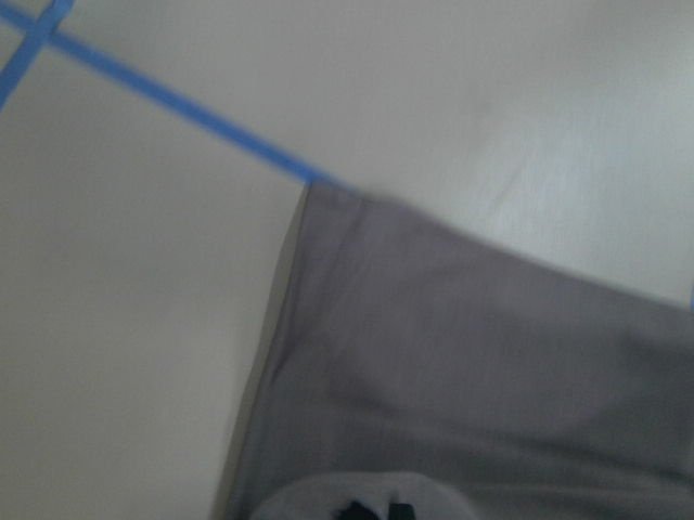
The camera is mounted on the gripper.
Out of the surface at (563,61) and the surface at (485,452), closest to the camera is the surface at (485,452).
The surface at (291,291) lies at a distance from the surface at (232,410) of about 7 cm.
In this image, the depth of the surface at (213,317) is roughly 25 cm.
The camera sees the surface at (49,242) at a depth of 24 cm.
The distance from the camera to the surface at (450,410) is 27 cm.
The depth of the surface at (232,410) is 25 cm.
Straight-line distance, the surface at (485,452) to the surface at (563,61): 24 cm.
